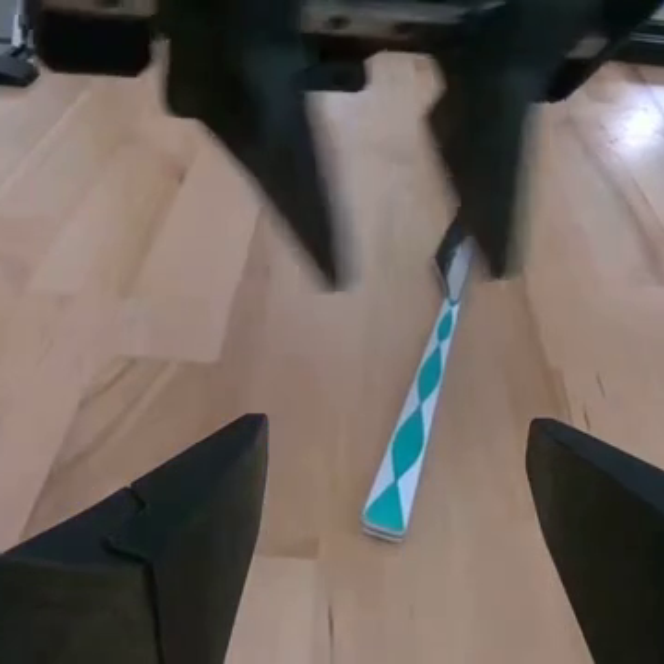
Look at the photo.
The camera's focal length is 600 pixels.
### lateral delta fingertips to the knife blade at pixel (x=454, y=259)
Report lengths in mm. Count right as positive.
+42

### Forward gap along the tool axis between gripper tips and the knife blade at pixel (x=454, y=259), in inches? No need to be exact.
8

